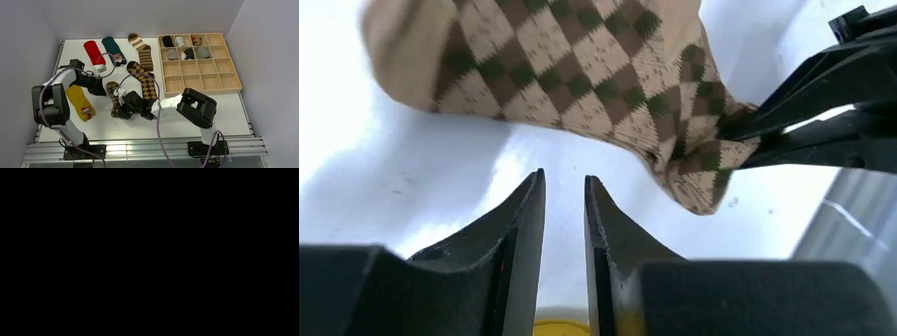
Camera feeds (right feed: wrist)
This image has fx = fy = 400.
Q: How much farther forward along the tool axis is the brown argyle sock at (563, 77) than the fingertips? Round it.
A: Around 3 inches to go.
